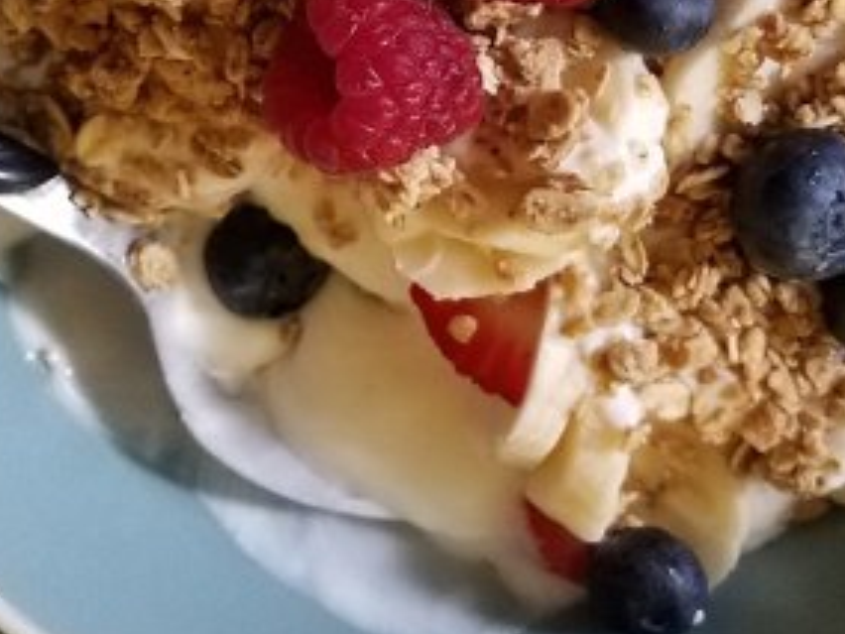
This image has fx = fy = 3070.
With the surface at (370, 120) set to zero depth, the surface at (1, 337) sits at 6 cm.
The distance from the strawberry slice seen at (489, 337) to the surface at (1, 337) is 6 cm.
The camera sees the surface at (459, 191) at a depth of 35 cm.
From the viewpoint of this photo, the surface at (177, 305) is 38 cm away.
